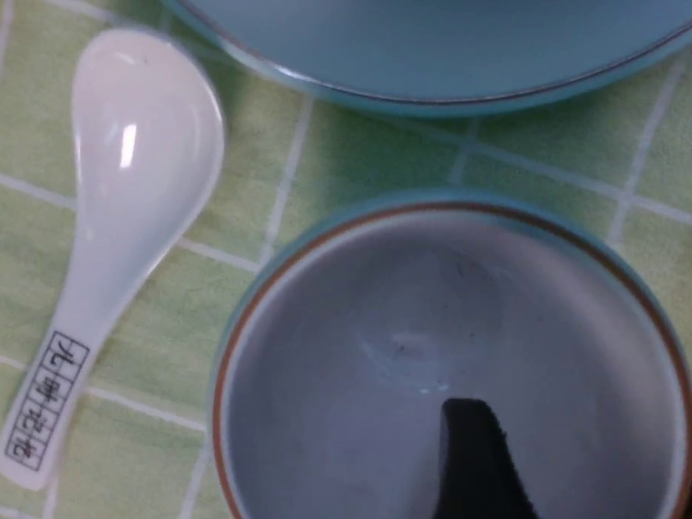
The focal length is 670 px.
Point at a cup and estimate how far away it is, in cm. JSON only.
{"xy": [391, 327], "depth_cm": 15.1}
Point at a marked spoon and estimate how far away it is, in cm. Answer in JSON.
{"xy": [114, 223], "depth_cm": 16.7}
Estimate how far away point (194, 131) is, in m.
0.15
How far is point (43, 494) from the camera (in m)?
0.19
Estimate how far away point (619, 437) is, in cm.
11.0
